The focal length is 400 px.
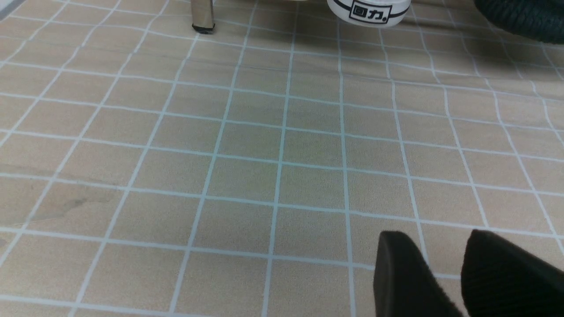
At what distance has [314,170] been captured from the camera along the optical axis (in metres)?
0.300

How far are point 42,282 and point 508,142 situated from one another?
35.7 centimetres

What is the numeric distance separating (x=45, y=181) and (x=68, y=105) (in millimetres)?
82

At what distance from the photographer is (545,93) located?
1.310ft

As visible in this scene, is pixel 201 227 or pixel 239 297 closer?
pixel 239 297

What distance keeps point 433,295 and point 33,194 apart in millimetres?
264

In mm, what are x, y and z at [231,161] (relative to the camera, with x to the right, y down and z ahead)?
(-41, -2, 299)

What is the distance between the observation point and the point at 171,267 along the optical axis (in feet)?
0.769

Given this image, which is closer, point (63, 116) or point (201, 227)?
point (201, 227)

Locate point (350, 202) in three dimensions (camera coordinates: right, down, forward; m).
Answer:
(0.047, 0.028, 0.282)

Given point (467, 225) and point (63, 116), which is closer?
point (467, 225)

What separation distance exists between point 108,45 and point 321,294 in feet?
1.032

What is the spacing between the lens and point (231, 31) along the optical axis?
428mm

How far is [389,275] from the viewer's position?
9.5 centimetres

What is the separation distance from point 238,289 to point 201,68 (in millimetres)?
226

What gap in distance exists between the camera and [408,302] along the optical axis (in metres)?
0.083

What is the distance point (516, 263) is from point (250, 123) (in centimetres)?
25.4

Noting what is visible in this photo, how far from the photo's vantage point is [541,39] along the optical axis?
0.357 meters

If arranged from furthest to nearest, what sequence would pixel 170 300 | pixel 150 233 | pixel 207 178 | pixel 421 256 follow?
pixel 207 178
pixel 150 233
pixel 170 300
pixel 421 256

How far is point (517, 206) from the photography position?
293 millimetres

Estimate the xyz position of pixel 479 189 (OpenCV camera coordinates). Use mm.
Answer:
(146, 20, 301)

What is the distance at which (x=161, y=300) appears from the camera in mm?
220

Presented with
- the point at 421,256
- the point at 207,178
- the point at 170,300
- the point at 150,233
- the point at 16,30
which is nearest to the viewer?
the point at 421,256
